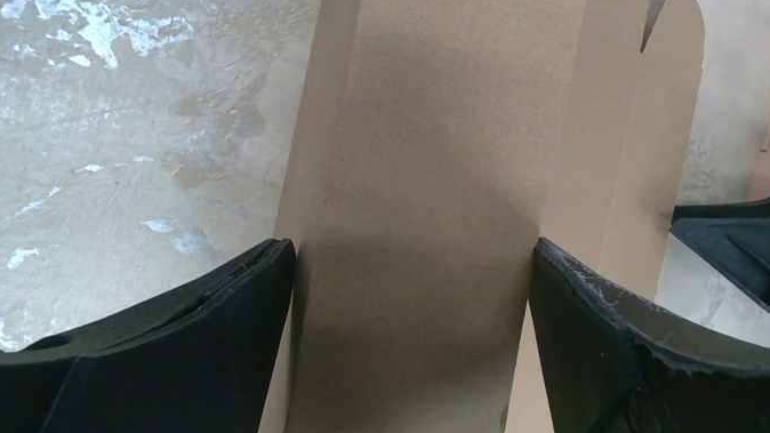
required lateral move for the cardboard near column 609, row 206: right
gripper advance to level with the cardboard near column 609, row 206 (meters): 0.155
